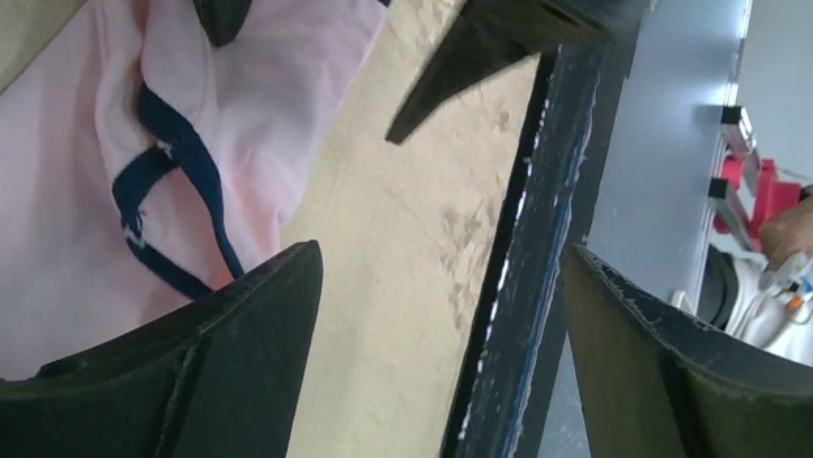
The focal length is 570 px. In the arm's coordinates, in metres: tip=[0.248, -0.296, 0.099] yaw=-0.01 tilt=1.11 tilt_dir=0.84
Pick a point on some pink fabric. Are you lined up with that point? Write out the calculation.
Pink fabric: pixel (32, 285)
Spot straight below the gripper: (273, 218)
Offset right in the picture: about -0.065 m
Offset up in the picture: about -0.011 m
Picture right, in the arm's axes = (cos(yaw), sin(yaw)) = (cos(-0.01), sin(-0.01)) = (1.000, -0.010)
Picture up, in the arm's axes = (-sin(yaw), cos(yaw)) = (0.010, 1.000)
Move = offset right * picture right + offset up * picture up = -0.065 * (1.000, -0.010) + (-0.011) * (0.010, 1.000) = (-0.065, -0.010) m
New position = tip + move = (0.248, -0.296) + (-0.065, -0.010) = (0.183, -0.306) m
Length of the move = sqrt((-0.065)^2 + (-0.010)^2) = 0.066 m
Lined up (within 0.02 m)? 0.066 >= 0.02, so no
